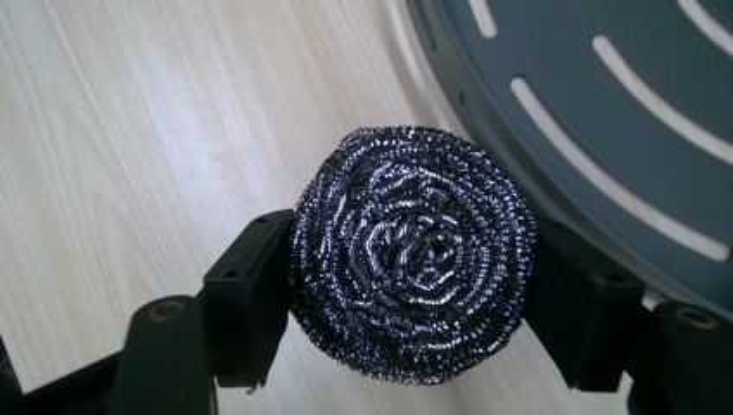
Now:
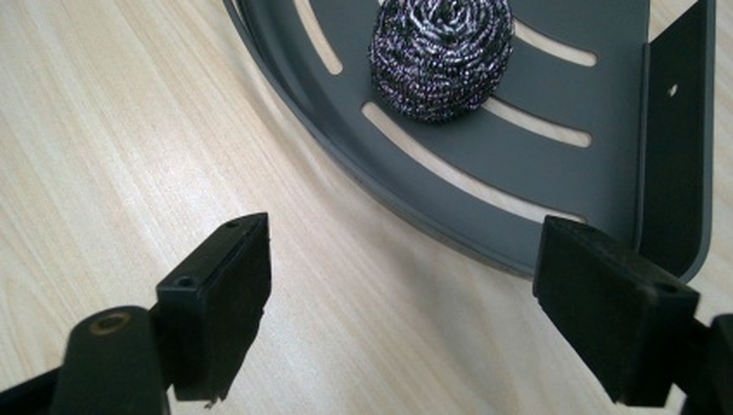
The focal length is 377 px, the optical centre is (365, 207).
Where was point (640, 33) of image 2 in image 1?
out of view
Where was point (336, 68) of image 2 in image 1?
[489, 29]
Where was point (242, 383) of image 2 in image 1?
hidden
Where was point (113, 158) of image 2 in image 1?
[223, 84]
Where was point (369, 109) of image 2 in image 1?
[516, 85]
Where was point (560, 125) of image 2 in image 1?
[725, 141]
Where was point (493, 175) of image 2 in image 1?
[638, 182]
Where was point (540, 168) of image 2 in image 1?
[690, 184]
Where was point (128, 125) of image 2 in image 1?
[245, 50]
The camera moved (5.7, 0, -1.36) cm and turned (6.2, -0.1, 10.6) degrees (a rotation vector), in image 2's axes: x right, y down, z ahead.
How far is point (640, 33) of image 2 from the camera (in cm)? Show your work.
Match in image 1: out of view, so can't triangulate
Estimated depth ≈ 18.2 cm
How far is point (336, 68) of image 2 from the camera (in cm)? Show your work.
Match in image 1: (489, 29)
Lens distortion: small
Without the rotation = (489, 29) rotated by (-6.2, 0.1, -10.6) degrees = (454, 58)
Parallax in x = 454 - 336 = 118 px
Pixels from centre = 454 - 365 = 89 px
Depth = (focal length × move right - pixels from centre × move ahead) / parallax = (377 × 5.7 - 89 × (-1.36)) / 118 = (2148.9 - (-121.04)) / 118 = 2269.94 / 118 = 19.2 cm
